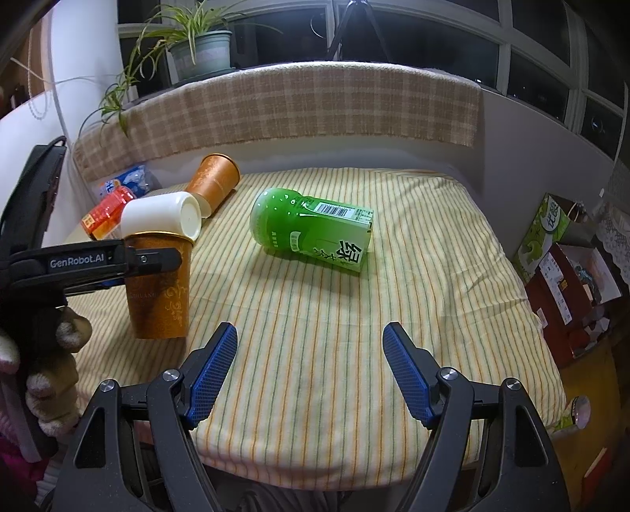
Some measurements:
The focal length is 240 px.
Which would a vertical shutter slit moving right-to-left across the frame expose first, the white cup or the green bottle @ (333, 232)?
The green bottle.

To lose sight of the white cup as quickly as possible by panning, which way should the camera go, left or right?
Right.

